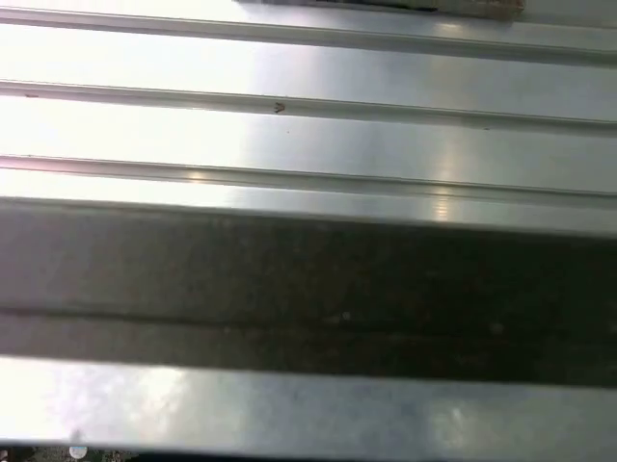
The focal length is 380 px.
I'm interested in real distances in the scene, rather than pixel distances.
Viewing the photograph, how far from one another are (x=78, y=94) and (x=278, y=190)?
0.393 feet

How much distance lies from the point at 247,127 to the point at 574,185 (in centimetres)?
17.9

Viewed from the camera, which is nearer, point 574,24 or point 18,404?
point 18,404

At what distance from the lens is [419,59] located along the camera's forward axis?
209mm

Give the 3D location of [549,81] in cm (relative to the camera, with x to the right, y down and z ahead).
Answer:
(13.4, -8.5, 20.9)

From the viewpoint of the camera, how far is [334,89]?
206mm

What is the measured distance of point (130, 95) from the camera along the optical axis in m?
0.21

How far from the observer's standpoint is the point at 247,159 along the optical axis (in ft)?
0.67

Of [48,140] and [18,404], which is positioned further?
[48,140]

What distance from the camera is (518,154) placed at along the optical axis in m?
0.21

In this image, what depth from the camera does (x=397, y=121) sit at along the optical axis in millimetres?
207

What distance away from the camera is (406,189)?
20.5 cm

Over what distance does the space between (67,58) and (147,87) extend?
4.6cm

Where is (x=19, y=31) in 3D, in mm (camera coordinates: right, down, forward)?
(-154, -110, 203)

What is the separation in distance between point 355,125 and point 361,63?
0.04 m

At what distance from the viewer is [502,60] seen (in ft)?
0.69
